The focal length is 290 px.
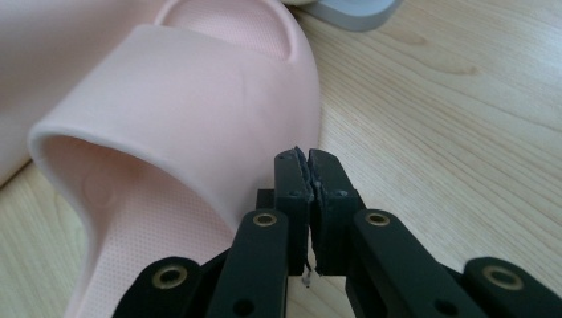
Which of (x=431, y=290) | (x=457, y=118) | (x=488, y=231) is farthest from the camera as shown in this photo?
(x=457, y=118)

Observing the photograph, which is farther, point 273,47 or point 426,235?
point 273,47

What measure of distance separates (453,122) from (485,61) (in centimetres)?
4.5

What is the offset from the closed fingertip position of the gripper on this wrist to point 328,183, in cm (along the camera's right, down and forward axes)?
(0.5, -0.1, -3.0)

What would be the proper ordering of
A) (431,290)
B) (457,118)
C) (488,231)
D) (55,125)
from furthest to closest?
(457,118), (488,231), (55,125), (431,290)

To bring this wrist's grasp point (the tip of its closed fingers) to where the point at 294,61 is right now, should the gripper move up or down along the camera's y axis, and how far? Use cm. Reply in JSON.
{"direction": "up", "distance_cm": 5.8}

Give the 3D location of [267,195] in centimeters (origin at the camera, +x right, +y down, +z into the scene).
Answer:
(-0.4, 1.1, 9.1)

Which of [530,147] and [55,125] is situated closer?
[55,125]

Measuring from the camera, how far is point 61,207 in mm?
175

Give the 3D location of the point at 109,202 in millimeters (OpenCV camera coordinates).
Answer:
(-89, 22, 150)

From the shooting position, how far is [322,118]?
168 mm

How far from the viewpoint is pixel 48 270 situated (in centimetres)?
16.3

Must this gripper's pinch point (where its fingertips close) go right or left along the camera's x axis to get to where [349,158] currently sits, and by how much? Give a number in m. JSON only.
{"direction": "right", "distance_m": 0.029}

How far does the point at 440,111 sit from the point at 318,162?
0.103m

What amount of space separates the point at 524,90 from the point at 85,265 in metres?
0.258

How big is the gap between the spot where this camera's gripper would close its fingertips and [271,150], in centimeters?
1.7

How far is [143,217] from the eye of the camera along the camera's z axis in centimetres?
15.6

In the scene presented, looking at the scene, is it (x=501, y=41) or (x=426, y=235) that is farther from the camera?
(x=501, y=41)

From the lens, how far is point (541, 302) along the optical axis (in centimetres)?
5.0

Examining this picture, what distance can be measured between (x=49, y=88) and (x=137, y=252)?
110mm

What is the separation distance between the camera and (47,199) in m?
0.179

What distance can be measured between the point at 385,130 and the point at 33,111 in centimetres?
20.5

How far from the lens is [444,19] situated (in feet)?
0.584

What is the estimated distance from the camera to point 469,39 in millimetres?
171

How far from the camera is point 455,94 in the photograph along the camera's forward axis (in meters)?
0.161

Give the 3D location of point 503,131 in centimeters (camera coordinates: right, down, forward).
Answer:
(11.7, -1.5, 15.0)

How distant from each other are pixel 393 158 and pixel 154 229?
5.25 inches
